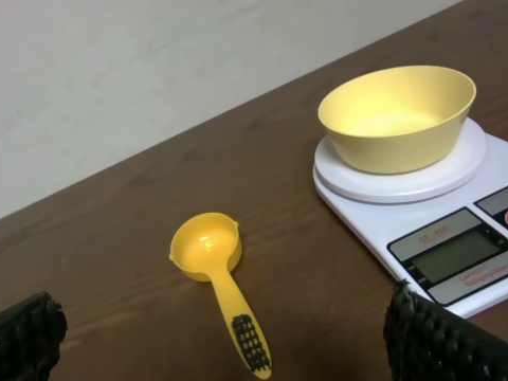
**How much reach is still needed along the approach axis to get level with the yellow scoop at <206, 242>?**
approx. 19.7 cm

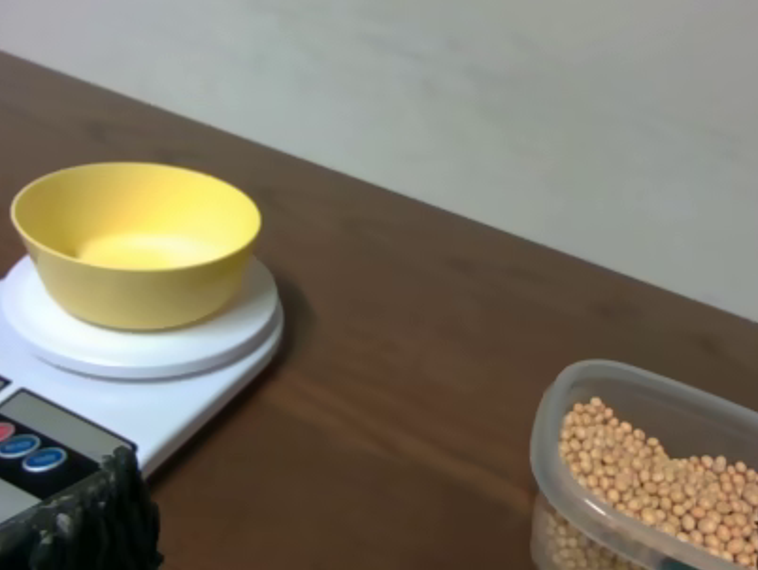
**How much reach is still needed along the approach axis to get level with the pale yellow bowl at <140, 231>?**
approx. 26.7 cm

